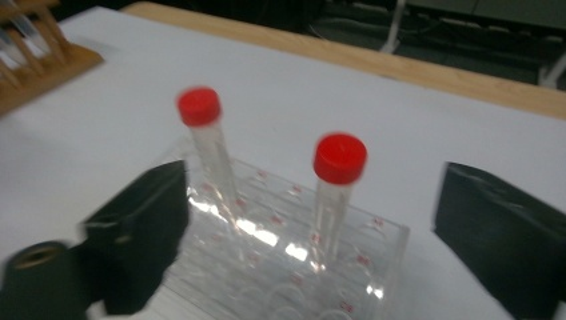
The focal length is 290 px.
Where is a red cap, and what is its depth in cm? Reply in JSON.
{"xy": [341, 156], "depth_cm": 11.2}
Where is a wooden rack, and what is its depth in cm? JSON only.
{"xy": [30, 79], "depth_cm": 35.7}
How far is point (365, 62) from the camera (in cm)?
43.1
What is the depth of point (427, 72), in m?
0.41
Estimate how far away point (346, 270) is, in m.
0.14
